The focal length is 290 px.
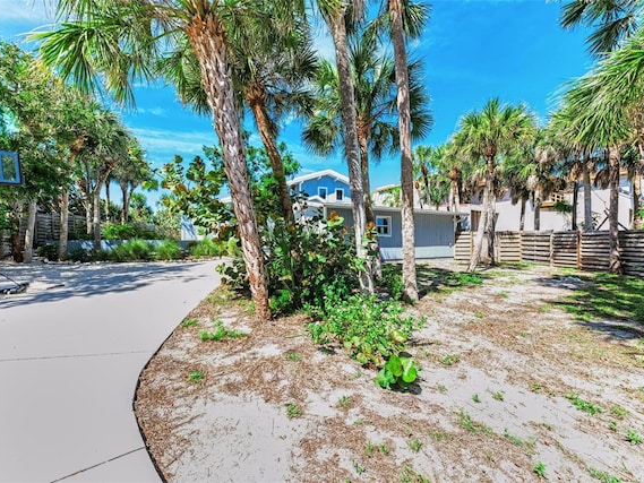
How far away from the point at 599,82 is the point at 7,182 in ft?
39.1

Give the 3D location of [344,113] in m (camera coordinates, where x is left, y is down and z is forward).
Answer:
(-0.43, -2.50, 5.62)

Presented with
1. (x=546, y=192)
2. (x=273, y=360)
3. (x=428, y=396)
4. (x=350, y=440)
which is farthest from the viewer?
(x=546, y=192)

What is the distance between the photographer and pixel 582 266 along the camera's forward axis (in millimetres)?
11824

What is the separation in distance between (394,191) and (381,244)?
15265 mm

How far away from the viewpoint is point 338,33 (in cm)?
543

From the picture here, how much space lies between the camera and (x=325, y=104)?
27.5 ft

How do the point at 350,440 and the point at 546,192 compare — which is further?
the point at 546,192

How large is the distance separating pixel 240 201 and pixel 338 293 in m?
2.14

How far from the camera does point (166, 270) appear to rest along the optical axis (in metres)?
10.2

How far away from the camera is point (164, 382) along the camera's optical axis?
2.68 meters

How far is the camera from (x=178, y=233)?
69.3 ft

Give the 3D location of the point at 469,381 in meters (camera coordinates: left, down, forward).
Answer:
(-1.52, 1.46, 3.05)

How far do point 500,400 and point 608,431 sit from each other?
719 millimetres

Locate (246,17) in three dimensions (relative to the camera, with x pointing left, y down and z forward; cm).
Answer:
(124, -364, 459)

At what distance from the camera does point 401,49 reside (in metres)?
5.74

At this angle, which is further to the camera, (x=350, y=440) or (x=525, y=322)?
(x=525, y=322)

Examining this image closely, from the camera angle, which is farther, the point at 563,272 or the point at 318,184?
the point at 318,184

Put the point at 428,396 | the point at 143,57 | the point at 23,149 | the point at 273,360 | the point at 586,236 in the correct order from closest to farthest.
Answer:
the point at 428,396
the point at 273,360
the point at 143,57
the point at 23,149
the point at 586,236

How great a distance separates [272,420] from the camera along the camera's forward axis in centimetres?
224

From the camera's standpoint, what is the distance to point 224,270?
5878mm

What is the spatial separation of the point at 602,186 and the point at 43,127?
26.7 metres

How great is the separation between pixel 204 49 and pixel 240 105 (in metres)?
3.93
